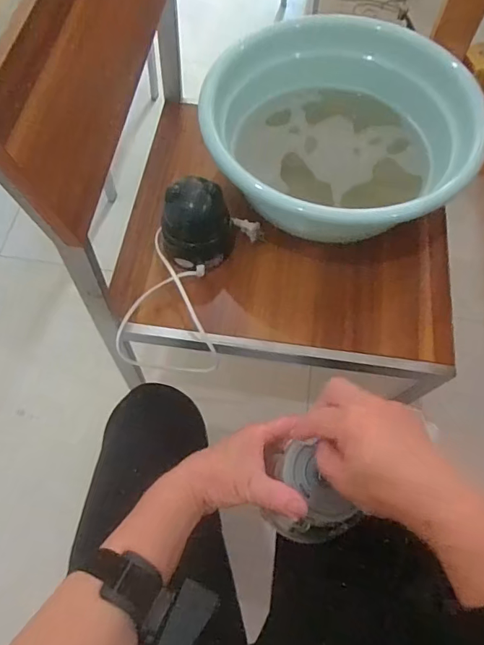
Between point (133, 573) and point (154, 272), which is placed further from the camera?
point (154, 272)

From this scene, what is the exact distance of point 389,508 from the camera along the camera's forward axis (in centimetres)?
31.1

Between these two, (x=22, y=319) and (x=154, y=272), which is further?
(x=22, y=319)

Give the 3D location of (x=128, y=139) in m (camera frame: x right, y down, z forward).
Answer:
(-0.309, -0.494, 1.268)

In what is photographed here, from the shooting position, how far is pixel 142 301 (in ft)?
2.030

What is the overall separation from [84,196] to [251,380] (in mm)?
653

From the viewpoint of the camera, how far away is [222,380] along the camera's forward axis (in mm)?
1004

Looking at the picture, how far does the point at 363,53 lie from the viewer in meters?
0.620

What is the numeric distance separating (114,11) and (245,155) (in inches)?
9.97

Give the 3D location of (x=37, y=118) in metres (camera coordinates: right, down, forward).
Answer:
(-0.164, -0.163, 0.373)

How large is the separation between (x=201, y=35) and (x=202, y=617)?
2.197m

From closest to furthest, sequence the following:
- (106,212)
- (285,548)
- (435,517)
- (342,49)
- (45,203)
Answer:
(435,517), (45,203), (285,548), (342,49), (106,212)

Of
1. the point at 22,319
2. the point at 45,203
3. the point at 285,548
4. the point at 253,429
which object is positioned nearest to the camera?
the point at 45,203

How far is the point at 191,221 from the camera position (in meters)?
0.595

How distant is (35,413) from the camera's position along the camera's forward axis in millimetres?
989

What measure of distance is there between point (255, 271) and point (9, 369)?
2.219ft

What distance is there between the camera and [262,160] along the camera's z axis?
2.227 feet

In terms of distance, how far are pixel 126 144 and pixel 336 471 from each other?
1161 mm

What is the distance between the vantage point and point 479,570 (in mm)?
279

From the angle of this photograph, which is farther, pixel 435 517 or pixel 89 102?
pixel 89 102

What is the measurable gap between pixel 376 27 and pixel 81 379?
83.4 centimetres

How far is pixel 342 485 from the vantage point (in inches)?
13.05

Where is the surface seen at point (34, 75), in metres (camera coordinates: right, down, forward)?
(-0.164, -0.195, 0.369)
